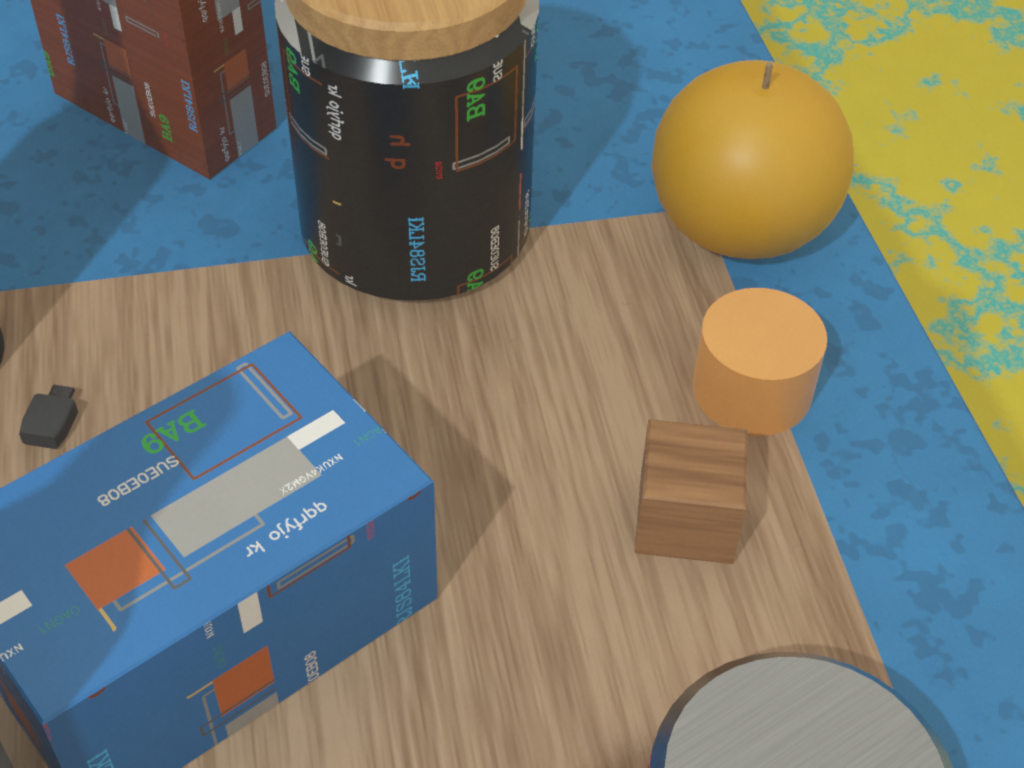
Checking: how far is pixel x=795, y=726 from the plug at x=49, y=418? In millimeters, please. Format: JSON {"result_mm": 271}
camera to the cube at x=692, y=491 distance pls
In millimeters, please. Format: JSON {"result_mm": 479}
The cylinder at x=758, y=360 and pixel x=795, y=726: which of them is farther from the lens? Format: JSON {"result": "cylinder at x=758, y=360"}
